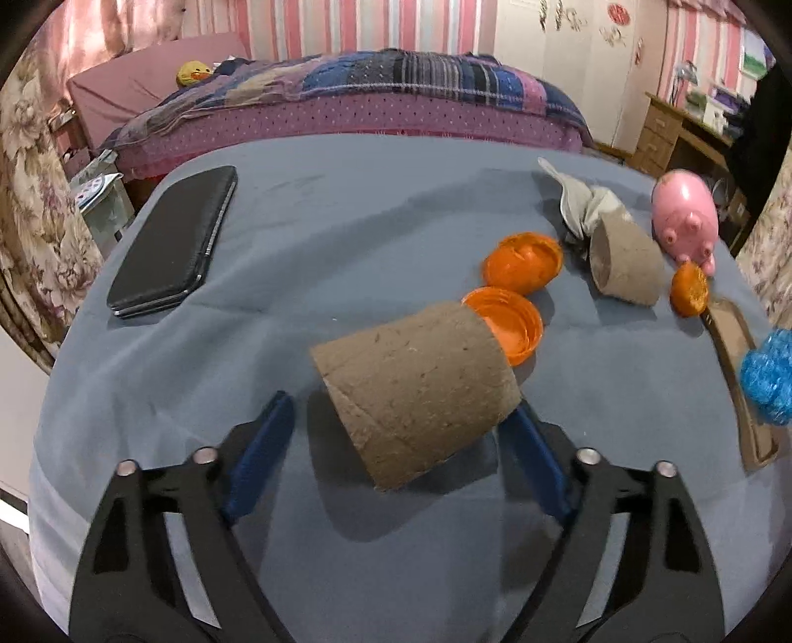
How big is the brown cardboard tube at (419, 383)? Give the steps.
True size ≈ 4.7 cm
Edge pixels: (389, 322), (455, 453)
Size in pixels = √((455 - 389)² + (453 - 322)²) = 147 px
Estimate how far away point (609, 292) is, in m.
0.147
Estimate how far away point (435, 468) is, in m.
0.101
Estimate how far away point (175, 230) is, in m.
0.170
